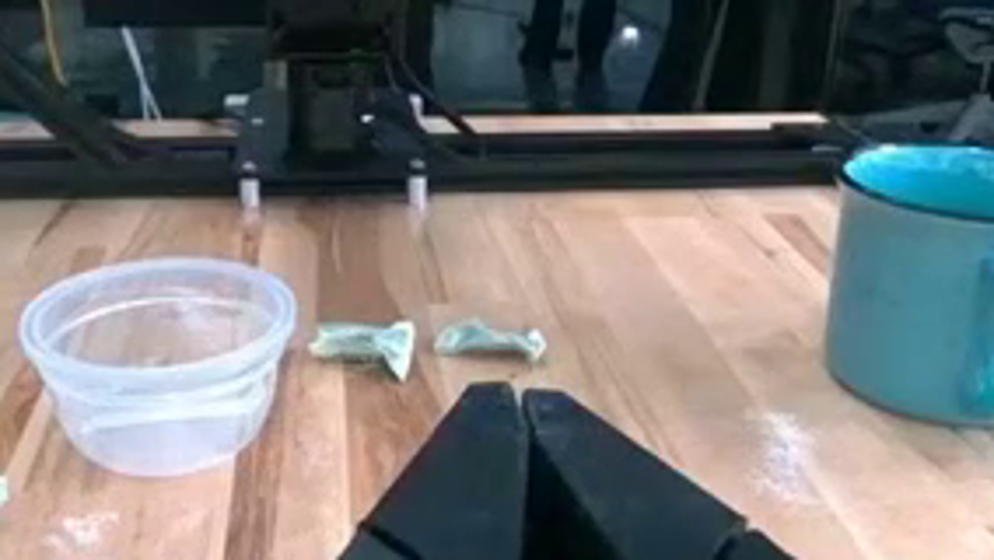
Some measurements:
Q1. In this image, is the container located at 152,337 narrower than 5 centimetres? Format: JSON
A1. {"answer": false}

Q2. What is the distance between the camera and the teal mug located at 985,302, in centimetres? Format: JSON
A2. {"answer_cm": 44.5}

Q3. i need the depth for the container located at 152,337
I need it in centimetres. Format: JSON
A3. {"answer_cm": 50.2}

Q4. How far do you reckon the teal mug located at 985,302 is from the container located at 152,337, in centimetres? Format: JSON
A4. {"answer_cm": 34.5}

